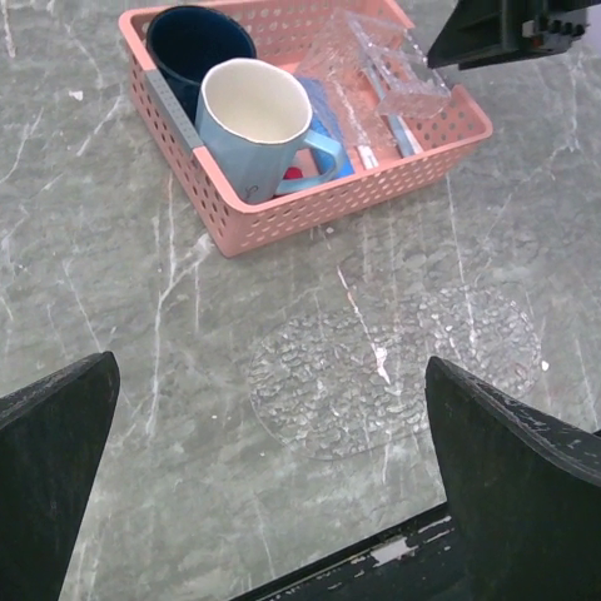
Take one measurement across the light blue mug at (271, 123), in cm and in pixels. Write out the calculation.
True size ≈ 8.5 cm
Edges: (216, 159), (308, 100)
Apparent size = sqrt((308 - 216)^2 + (159 - 100)^2) = 109 px
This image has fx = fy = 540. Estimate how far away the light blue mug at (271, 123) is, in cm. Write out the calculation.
Depth = focal length * true size / apparent size = 540 * 8.5 / 109 = 42.1 cm
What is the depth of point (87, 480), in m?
0.129
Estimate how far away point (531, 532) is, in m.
0.084
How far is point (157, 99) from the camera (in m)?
0.414
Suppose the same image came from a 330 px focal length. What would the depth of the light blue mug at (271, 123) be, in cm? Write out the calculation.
Depth = focal length * true size / apparent size = 330 * 8.5 / 109 = 25.7 cm
